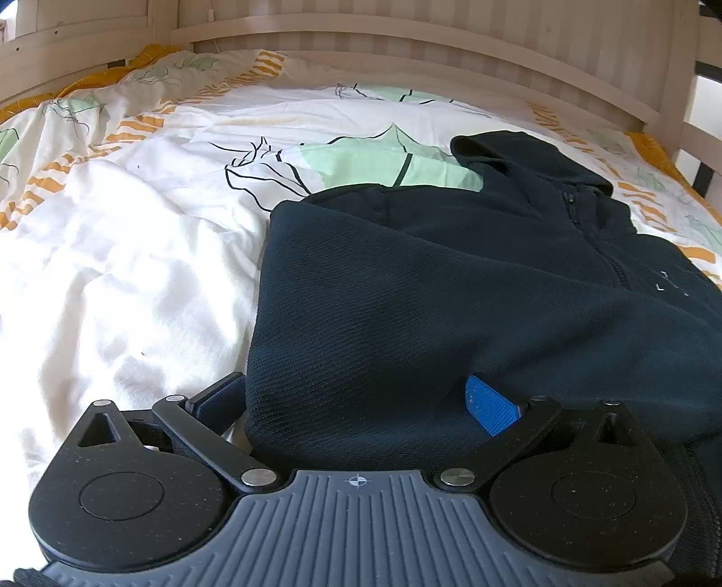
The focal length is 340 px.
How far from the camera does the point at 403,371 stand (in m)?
0.129

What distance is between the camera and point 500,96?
77.7 centimetres

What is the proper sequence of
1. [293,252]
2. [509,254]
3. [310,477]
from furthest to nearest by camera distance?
[509,254]
[293,252]
[310,477]

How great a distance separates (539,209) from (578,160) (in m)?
0.340

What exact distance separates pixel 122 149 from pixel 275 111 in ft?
0.741

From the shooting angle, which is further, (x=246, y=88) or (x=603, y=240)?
(x=246, y=88)

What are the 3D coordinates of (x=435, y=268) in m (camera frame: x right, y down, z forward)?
(0.040, -0.017, 0.167)

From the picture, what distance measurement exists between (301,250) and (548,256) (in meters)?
0.163

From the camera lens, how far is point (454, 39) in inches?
30.72

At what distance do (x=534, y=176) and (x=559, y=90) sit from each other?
974 millimetres

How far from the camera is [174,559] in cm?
3.6

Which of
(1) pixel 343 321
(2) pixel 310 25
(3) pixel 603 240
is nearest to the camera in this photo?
(1) pixel 343 321

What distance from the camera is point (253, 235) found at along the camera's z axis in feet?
0.613

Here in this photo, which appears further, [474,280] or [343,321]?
[474,280]

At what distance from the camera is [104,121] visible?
1.306ft

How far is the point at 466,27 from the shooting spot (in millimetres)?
764

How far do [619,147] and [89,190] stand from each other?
1.196 metres

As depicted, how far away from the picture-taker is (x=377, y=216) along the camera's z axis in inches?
8.48

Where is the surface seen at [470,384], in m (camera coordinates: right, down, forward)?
(0.045, 0.032, 0.125)

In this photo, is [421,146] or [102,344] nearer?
[102,344]

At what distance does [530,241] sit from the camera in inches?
8.38

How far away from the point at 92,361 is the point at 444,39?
1.151 meters

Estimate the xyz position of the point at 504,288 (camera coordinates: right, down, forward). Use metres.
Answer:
(0.076, -0.007, 0.163)
